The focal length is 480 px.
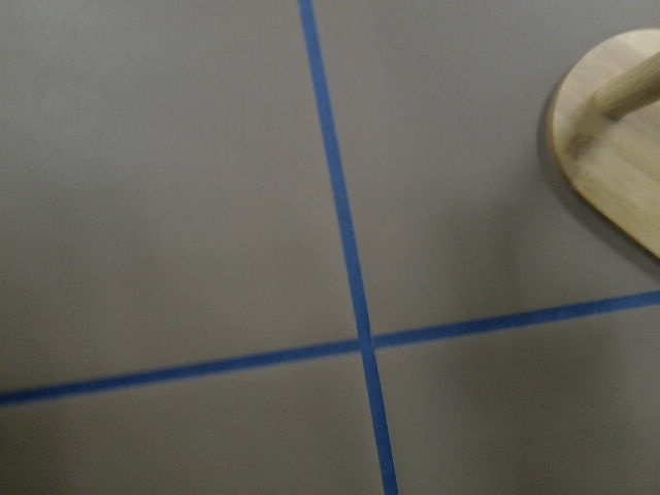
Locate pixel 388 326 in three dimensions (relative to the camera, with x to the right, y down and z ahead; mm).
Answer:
(40, 53, 331)

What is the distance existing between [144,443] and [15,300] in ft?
0.45

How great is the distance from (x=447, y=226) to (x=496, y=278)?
0.162 ft

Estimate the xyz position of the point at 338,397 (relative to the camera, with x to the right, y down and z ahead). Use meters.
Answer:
(0.006, 0.103, 0.334)

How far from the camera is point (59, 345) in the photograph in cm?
33.8

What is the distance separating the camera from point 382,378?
33.3 cm

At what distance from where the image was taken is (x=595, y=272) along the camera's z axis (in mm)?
327

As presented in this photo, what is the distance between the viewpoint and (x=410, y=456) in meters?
0.34

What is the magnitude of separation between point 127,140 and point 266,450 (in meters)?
0.24

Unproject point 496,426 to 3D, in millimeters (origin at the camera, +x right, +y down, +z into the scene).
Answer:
(115, 122, 332)

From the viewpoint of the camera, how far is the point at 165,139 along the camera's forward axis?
0.33 metres

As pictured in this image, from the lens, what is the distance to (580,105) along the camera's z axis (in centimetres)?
31.9

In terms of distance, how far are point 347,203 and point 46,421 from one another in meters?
0.26

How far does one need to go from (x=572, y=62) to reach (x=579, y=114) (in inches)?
1.43

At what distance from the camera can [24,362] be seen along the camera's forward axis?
13.33 inches

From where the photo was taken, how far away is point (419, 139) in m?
0.33

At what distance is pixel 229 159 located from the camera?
0.33 meters

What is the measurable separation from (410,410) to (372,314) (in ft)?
0.24
